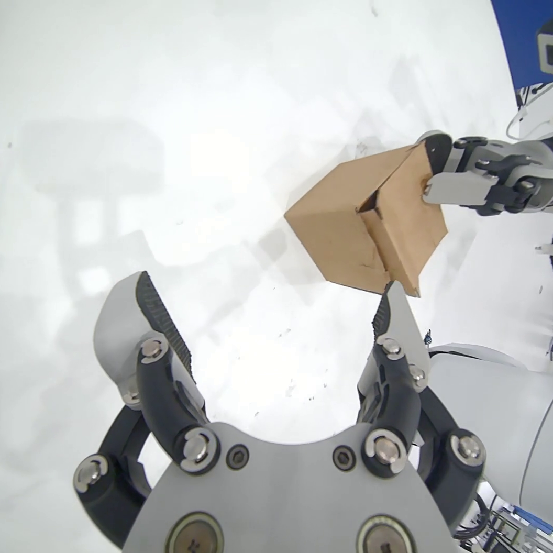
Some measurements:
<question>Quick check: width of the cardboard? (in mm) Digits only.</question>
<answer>128</answer>
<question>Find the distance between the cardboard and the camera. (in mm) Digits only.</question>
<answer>160</answer>
